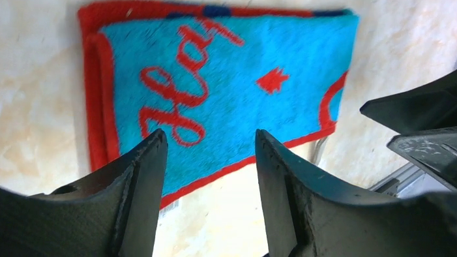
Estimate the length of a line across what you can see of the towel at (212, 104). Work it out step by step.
Actual size ≈ 13.2 cm
Opposite edges: (209, 181), (218, 6)
Apparent size = √((218 − 209)² + (181 − 6)²) = 175 px
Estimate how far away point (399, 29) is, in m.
0.369
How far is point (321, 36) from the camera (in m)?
0.248
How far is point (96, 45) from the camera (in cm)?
14.4
